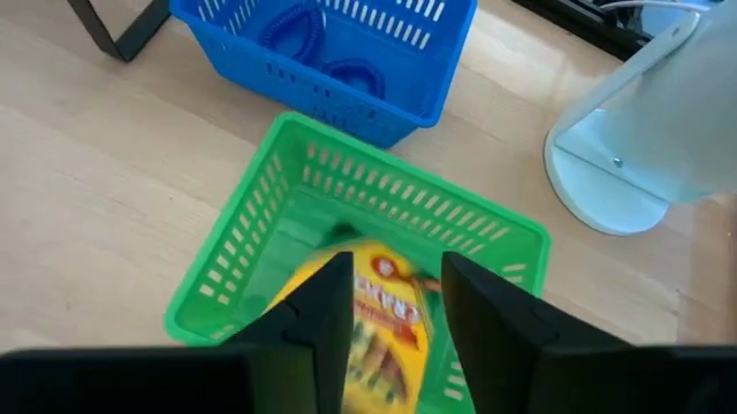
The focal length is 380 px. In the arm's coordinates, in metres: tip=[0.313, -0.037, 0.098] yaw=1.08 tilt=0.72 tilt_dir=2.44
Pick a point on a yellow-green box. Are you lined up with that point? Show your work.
Yellow-green box: at (386, 311)
Going straight down, the gripper lands at: (361, 293)
Gap right in the image ≈ 0.012 m
Gap up in the image ≈ -0.008 m
Image right, in the arm's axes = (cos(yaw), sin(yaw)) = (cos(1.08), sin(1.08)) = (0.471, 0.882)
Image up, in the arm's axes = (-sin(yaw), cos(yaw)) = (-0.882, 0.471)
Move = gap right × image right + gap up × image up = 0.012 × (0.471, 0.882) + (-0.008) × (-0.882, 0.471) = (0.013, 0.007) m
Target = tip + move = (0.313, -0.037) + (0.013, 0.007) = (0.326, -0.030) m
Distance to move = √(0.013² + 0.007²) = 0.015 m
Lined up (within 0.02 m)? 0.015 < 0.02, so yes
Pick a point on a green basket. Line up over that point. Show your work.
Green basket: at (288, 197)
Going straight down, the gripper lands at: (361, 293)
Gap right in the image ≈ -0.038 m
Gap up in the image ≈ 0.060 m
Image right, in the arm's axes = (cos(yaw), sin(yaw)) = (cos(1.08), sin(1.08)) = (0.471, 0.882)
Image up, in the arm's axes = (-sin(yaw), cos(yaw)) = (-0.882, 0.471)
Move = gap right × image right + gap up × image up = -0.038 × (0.471, 0.882) + 0.060 × (-0.882, 0.471) = (-0.071, -0.005) m
Target = tip + move = (0.313, -0.037) + (-0.071, -0.005) = (0.242, -0.042) m
Distance to move = √((-0.071)² + (-0.005)²) = 0.071 m
Lined up to begin with (within 0.02 m)? 0.071 ≥ 0.02, so no
